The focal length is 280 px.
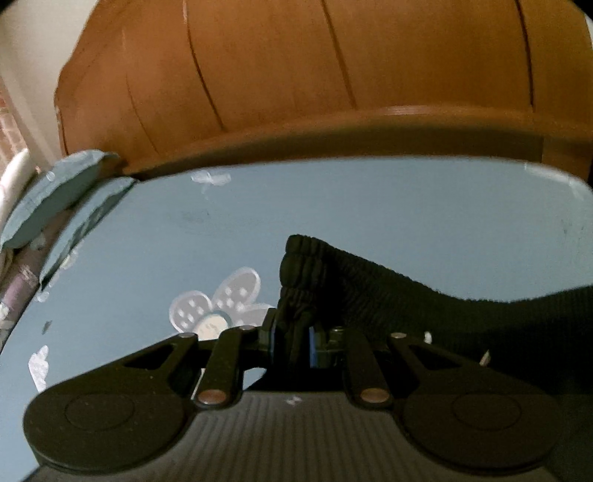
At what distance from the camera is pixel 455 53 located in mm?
214

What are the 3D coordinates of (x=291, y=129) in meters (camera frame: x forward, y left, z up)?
(0.372, 0.006, 0.174)

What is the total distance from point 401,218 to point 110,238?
20.70 inches

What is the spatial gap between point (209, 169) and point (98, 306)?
0.327 meters

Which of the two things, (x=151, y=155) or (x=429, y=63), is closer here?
(x=429, y=63)

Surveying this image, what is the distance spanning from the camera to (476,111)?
24.1 cm

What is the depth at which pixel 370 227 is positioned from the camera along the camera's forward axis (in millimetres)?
266

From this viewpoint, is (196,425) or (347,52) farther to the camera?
(347,52)

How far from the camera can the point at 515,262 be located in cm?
17.9

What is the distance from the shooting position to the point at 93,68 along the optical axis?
1.648 feet

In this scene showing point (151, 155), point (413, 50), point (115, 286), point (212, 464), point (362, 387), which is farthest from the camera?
point (151, 155)

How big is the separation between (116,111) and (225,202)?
50.0cm

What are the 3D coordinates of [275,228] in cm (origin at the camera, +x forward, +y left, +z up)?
(31.3, 2.3, 2.5)

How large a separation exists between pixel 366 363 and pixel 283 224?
0.246 m

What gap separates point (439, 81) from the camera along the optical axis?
24.6cm

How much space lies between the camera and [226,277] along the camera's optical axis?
0.282m

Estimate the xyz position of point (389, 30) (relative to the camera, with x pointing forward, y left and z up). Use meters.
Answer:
(0.233, -0.109, 0.257)

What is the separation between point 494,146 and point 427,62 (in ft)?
0.423

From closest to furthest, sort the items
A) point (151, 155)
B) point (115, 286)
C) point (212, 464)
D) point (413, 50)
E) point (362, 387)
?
point (212, 464), point (362, 387), point (413, 50), point (115, 286), point (151, 155)

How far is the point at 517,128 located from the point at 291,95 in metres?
0.305

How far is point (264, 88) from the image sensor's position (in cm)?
36.1

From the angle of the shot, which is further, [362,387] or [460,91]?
[460,91]

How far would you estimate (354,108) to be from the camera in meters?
0.323
